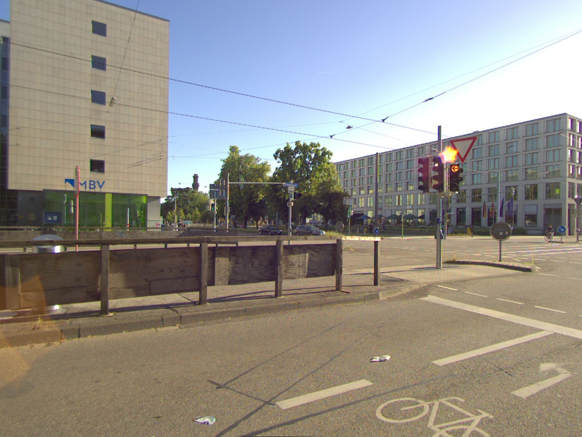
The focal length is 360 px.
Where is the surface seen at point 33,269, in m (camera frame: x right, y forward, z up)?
(-3.36, 4.53, -0.64)

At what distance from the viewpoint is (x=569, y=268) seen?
12.1 metres

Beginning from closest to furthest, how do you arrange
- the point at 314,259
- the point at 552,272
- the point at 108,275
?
the point at 108,275 → the point at 314,259 → the point at 552,272

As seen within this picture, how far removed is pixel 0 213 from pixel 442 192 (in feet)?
164

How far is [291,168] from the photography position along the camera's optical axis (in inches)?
2618

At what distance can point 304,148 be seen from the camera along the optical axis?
6628 centimetres

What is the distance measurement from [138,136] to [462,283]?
119 feet

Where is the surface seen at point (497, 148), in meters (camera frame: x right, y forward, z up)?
(46.01, 82.08, 14.98)

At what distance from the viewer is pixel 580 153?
76284mm

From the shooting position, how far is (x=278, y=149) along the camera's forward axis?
219 feet

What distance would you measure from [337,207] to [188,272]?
55.1 metres

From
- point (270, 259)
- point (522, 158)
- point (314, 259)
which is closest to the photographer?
point (270, 259)

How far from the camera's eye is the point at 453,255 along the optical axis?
16207 mm

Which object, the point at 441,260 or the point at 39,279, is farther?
the point at 441,260

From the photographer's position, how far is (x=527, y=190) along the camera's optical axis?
77.0 meters

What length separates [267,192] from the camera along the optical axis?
231 ft

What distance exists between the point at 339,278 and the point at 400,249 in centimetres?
1174

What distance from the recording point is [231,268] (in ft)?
19.7

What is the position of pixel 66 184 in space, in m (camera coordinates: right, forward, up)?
(-21.61, 33.57, 3.09)

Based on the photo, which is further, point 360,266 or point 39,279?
point 360,266

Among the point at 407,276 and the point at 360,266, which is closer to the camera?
the point at 407,276

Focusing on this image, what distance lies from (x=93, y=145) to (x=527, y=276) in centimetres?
3691

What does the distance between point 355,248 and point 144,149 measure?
27446 mm
